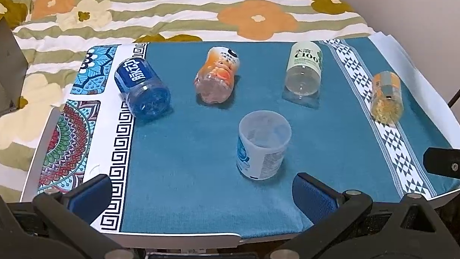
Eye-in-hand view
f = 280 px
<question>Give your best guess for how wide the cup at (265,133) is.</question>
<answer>6 cm</answer>
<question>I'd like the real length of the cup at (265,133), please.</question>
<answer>9 cm</answer>
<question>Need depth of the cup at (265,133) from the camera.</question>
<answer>35 cm</answer>
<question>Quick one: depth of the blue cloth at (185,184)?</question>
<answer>36 cm</answer>
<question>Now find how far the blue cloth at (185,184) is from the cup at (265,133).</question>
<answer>12 cm</answer>
